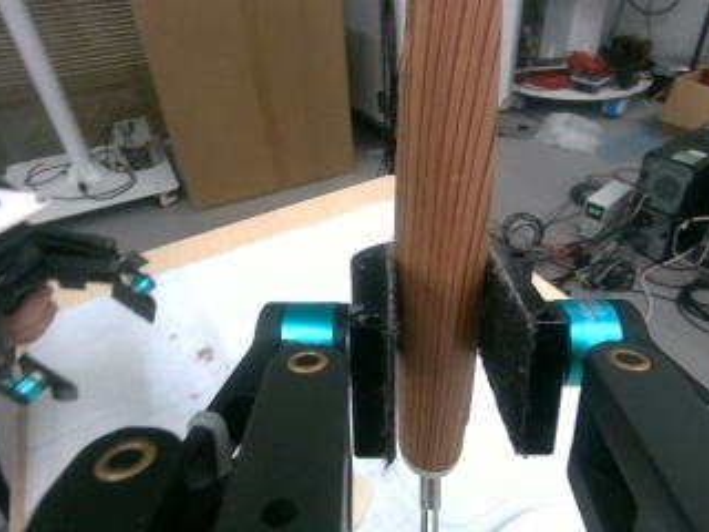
(1) i need the depth for the spot at pixel [603, 236]
(A) 1.65 metres
(B) 3.59 metres
(C) 7.81 metres
Solution: A
(2) How far is the spot at pixel [165, 333] from where the picture was taken?
(A) 0.56 metres
(B) 0.33 metres
Solution: A
(3) quick q: the spot at pixel [382, 236] under 0.3 metres from the cam?
(A) No
(B) Yes
Solution: A
(4) Does the camera see the spot at pixel [382, 127] at a greater distance than the spot at pixel [699, 258]?
(A) No
(B) Yes
Solution: B
